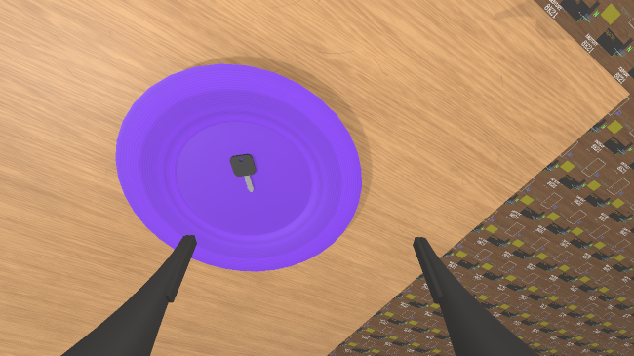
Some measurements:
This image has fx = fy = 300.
- Are the gripper fingertips closer than 20 inches to the plate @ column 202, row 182? Answer yes or no.
= Yes
- my fingertips and the key, less than 5.5 inches apart? Answer yes or no.
= No
- how much to nudge the hand left or right for point column 525, row 124
Use inches. Count right as positive.
= 8.7
- How much left-right adjustment before the fingers are lined up with point column 287, row 222 in inches? Use signs: + is right.
= -1.0
- What's the along-axis gap between the gripper tips and point column 525, row 124 in inches?
= 8.6
- Distance the end effector must still advance to come level with point column 287, row 222 in inches?
= 8.1
